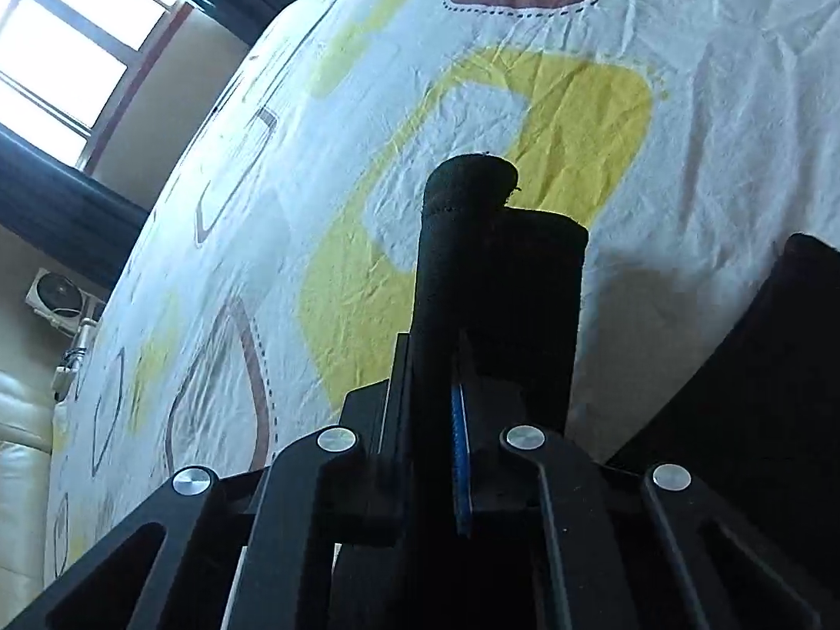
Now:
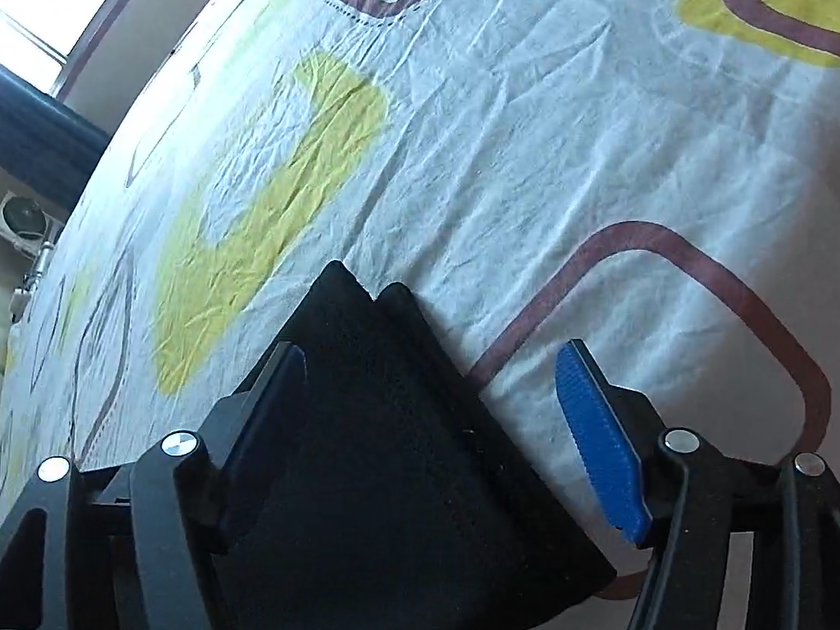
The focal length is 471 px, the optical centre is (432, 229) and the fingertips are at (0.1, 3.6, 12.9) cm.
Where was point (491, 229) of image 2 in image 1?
out of view
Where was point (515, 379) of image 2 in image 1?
out of view
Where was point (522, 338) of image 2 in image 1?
out of view
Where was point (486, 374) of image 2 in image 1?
out of view
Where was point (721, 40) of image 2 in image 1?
out of view
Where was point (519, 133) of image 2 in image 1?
[827, 79]
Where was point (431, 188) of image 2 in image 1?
[765, 138]
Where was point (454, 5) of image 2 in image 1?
out of view
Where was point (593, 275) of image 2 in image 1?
out of view
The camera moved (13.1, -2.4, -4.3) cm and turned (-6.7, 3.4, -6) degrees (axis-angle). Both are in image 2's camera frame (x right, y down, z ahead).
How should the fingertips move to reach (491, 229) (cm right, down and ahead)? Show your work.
In image 1: out of view, so can't triangulate
Depth by eye ~ 17.2 cm
Right of the camera = (x - centre x) * depth / focal length = (491 - 432) * 17.2 / 471 = 2.2 cm
Down from the camera = (y - centre y) * depth / focal length = (229 - 229) * 17.2 / 471 = 0.0 cm
Offset = (right, down, depth) - fingertips = (2.2, 0.0, 17.2) - (0.1, 3.6, 12.9) = (2.1, -3.6, 4.3) cm
Between the fingers? no
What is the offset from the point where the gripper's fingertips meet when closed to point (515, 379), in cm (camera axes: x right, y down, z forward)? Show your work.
In image 1: out of view, so can't triangulate
Depth by eye ~ 13.8 cm
Right of the camera ~ 2.6 cm
Down from the camera ~ 4.6 cm
Offset = (right, down, depth) - fingertips = (2.6, 4.6, 13.8) - (0.1, 3.6, 12.9) = (2.5, 1.0, 0.9) cm
Between the fingers? maybe
